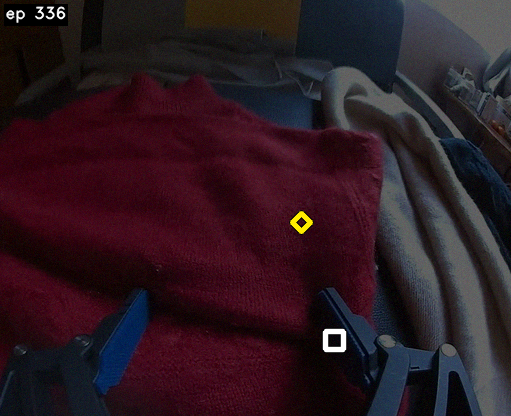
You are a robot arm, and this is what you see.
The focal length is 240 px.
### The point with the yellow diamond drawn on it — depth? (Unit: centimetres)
13.2cm

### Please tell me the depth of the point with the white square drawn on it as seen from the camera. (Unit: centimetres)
9.0cm

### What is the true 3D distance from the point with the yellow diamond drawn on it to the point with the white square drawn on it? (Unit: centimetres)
6.6cm

